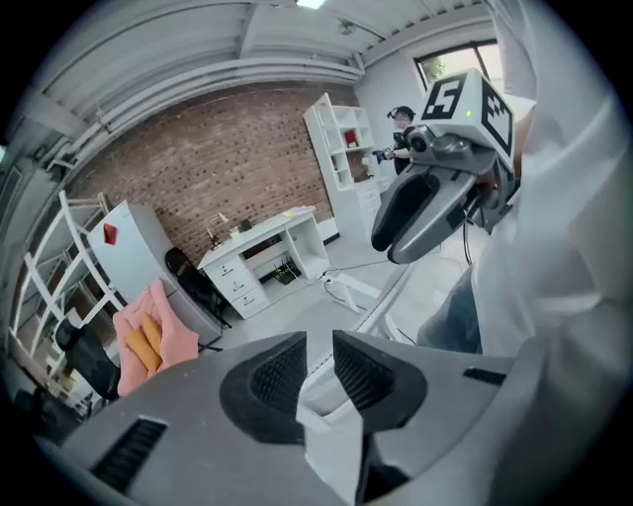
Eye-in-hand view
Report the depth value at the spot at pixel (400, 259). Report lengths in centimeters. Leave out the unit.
11.2
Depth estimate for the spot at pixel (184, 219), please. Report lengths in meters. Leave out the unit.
1.293
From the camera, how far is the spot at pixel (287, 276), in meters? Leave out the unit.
1.830
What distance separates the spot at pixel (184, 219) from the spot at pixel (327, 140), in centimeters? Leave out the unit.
187.8
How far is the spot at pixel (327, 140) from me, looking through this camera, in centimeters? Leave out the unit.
153.4
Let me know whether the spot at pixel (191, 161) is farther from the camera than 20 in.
yes
